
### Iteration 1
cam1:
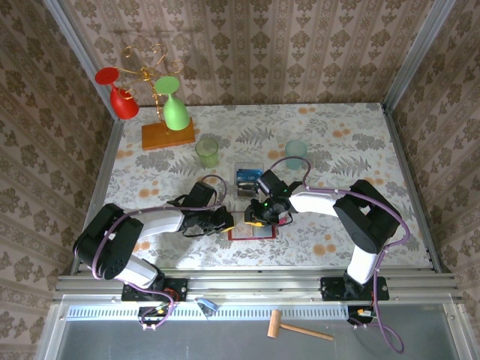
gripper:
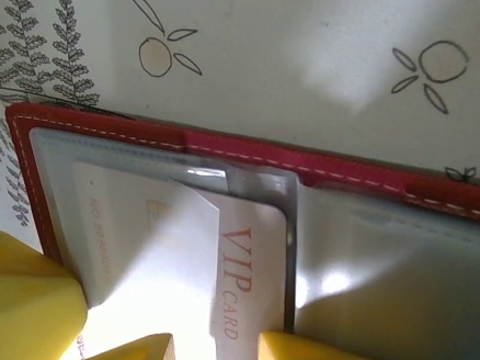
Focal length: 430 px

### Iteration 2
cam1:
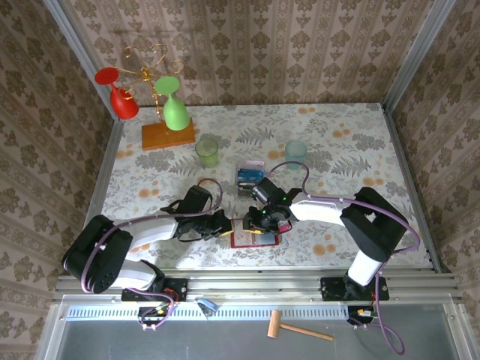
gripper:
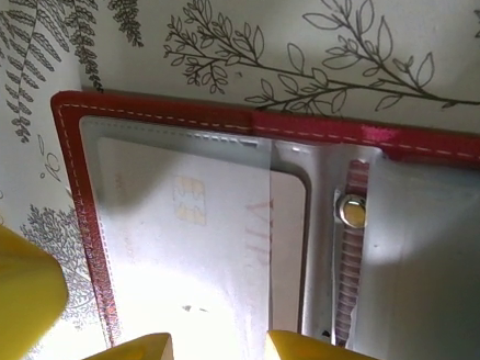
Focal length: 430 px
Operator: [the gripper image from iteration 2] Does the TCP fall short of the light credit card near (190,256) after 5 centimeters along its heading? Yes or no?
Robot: No.
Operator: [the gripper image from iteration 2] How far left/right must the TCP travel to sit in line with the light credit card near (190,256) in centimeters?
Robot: Left: 0.7 centimeters.
